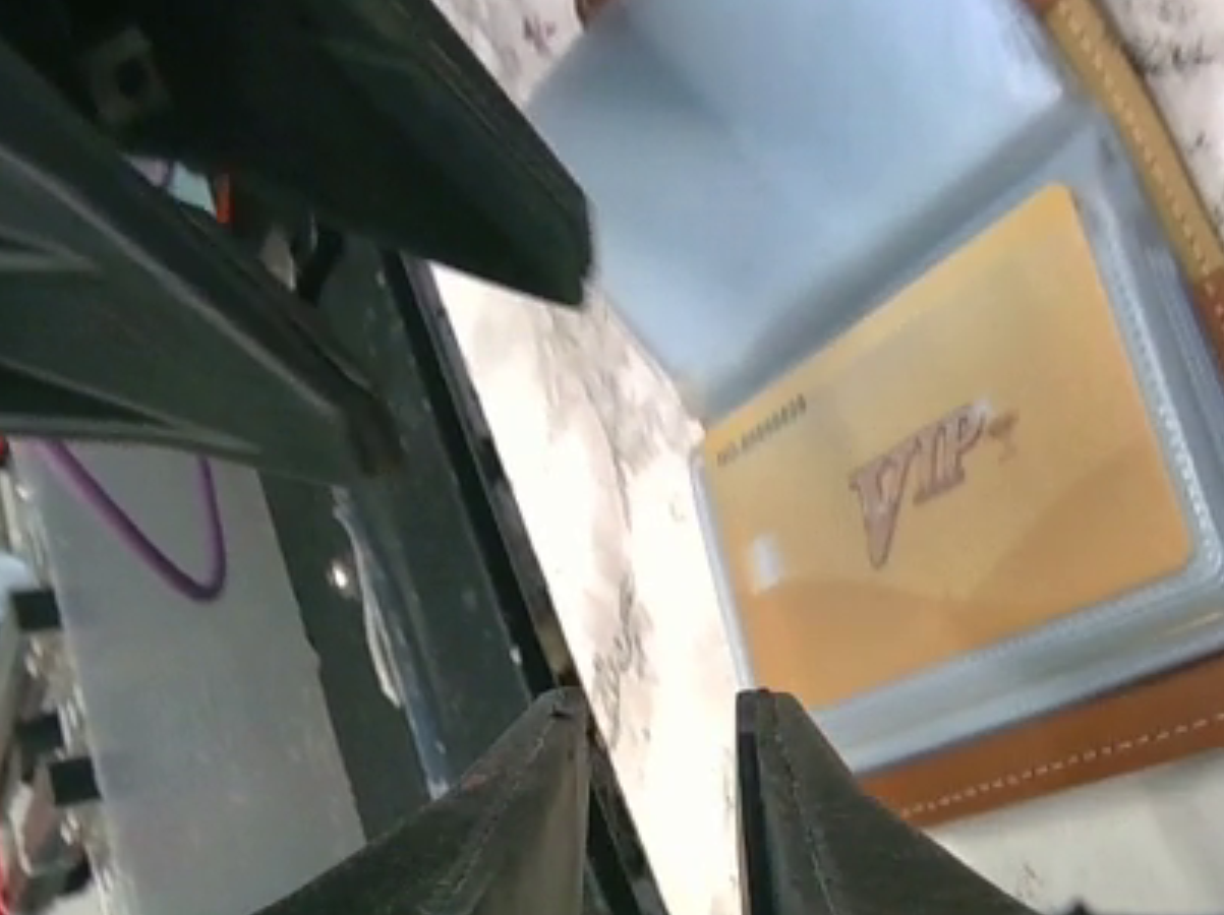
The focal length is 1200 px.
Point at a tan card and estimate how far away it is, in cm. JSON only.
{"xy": [944, 483], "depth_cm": 17.4}
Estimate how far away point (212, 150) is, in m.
0.174
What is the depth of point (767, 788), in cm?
11.1
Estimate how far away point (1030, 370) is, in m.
0.161
